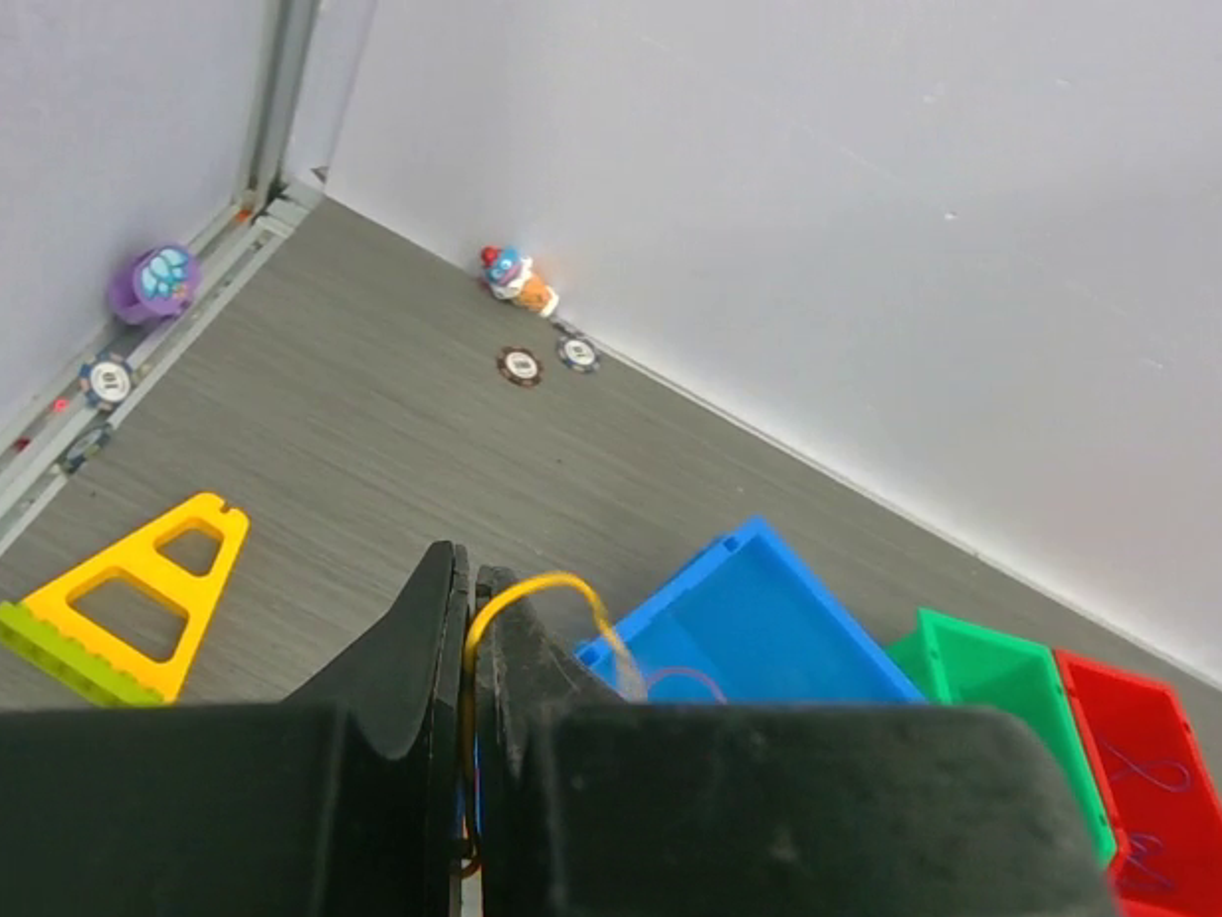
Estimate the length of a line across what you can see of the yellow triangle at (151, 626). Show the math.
Actual size ≈ 8.8 cm
Endpoints: (106, 548), (183, 682)
Apparent size = √((183 − 106)² + (682 − 548)²) = 155 px
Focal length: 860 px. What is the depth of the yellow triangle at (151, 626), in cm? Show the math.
Distance = focal length × actual size / apparent size = 860 × 8.8 / 155 = 48.8 cm
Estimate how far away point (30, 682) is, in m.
0.44
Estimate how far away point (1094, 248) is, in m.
0.59
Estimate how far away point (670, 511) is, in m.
0.67
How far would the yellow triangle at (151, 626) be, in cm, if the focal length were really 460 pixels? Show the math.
Distance = focal length × actual size / apparent size = 460 × 8.8 / 155 = 26.1 cm
